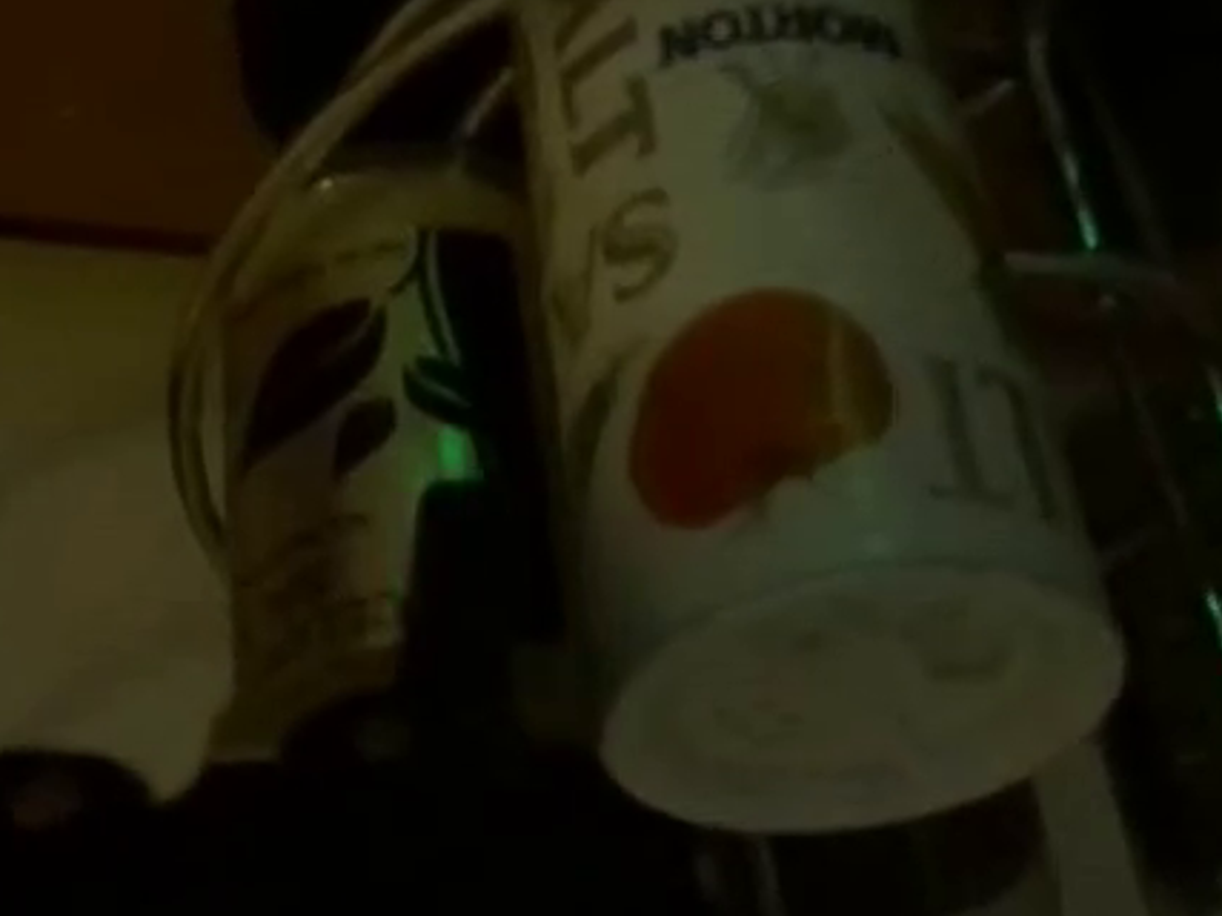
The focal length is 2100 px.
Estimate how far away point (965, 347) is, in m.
0.163
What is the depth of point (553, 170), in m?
0.185
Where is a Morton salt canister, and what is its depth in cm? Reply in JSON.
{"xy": [839, 619], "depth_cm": 15.2}
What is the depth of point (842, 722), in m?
0.163
